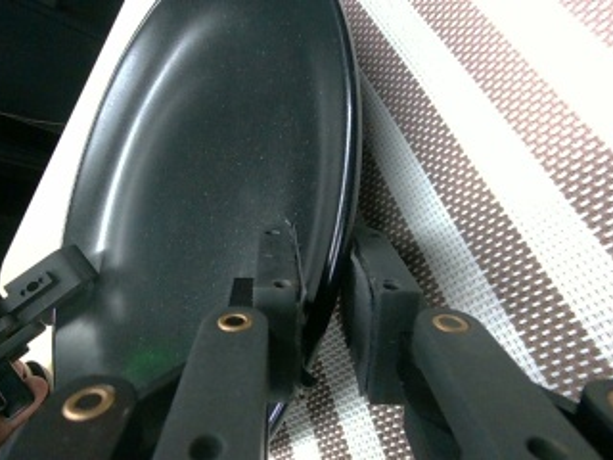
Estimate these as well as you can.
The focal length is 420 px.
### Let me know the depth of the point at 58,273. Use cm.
21.1

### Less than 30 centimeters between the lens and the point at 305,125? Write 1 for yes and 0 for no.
1

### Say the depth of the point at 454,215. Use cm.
10.7

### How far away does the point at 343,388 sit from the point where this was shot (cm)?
12.2

